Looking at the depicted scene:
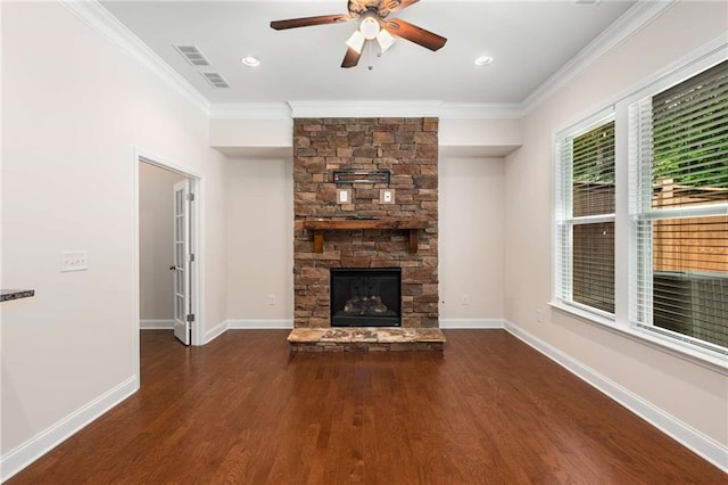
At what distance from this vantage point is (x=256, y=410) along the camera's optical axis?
252 centimetres

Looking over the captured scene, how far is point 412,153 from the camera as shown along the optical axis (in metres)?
4.21

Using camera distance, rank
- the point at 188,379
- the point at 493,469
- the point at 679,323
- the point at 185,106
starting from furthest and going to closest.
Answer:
the point at 185,106 > the point at 188,379 > the point at 679,323 > the point at 493,469

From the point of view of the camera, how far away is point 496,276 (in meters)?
4.80

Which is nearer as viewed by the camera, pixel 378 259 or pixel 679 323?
pixel 679 323

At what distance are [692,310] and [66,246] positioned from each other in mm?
4058

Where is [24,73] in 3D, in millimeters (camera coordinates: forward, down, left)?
(1918, -964, 1937)

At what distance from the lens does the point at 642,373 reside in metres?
2.40

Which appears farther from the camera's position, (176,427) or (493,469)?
(176,427)

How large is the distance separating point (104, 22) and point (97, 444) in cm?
291

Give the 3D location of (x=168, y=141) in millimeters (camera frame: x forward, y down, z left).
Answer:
(3338, -1000, 1937)

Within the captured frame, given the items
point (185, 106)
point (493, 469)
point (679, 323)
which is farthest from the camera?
point (185, 106)

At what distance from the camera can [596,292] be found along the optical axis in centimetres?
302

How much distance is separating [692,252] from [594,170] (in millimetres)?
1150

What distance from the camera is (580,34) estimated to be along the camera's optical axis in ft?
8.96

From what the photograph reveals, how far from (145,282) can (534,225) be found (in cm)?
520

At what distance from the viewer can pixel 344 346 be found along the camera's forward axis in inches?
150

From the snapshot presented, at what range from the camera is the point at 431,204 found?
4.22m

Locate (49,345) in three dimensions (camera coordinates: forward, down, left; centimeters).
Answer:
(206, 63, 193)

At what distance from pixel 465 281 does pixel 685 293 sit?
2694 mm

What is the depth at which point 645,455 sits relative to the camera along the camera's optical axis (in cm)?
197

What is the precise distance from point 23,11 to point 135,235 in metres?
1.56

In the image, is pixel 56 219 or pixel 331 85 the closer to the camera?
pixel 56 219
